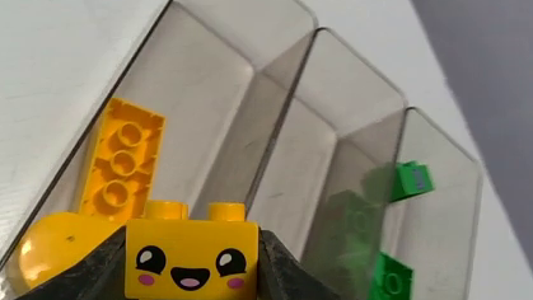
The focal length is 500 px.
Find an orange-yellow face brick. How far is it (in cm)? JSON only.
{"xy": [179, 258], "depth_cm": 12.2}
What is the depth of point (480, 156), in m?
0.454
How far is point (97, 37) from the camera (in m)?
0.282
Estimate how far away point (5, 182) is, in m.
0.236
